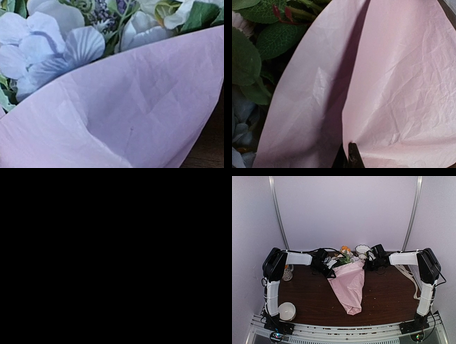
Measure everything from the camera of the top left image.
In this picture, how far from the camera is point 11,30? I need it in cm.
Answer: 13.8 centimeters.
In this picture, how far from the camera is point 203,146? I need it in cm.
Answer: 14.1 centimeters.
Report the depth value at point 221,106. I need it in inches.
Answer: 5.5 inches.
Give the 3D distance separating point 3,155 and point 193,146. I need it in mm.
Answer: 196 millimeters.
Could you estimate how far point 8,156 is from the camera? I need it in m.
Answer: 0.204 meters.
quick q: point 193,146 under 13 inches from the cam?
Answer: Yes.
